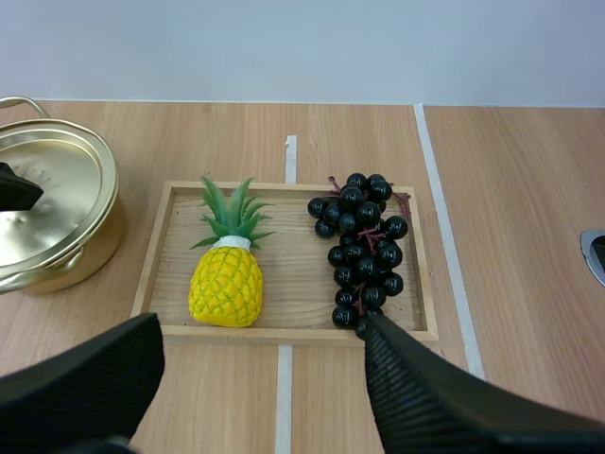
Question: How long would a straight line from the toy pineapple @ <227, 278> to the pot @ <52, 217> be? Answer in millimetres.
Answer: About 159 millimetres.

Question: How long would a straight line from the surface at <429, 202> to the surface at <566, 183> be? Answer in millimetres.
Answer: About 166 millimetres.

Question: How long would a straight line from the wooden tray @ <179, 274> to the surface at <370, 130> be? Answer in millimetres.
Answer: About 279 millimetres.

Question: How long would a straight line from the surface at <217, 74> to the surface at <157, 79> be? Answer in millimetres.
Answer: About 77 millimetres.

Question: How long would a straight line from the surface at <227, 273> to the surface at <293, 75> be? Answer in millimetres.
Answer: About 275 millimetres.

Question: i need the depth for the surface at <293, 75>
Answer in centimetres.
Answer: It's roughly 44.1 centimetres from the lens.

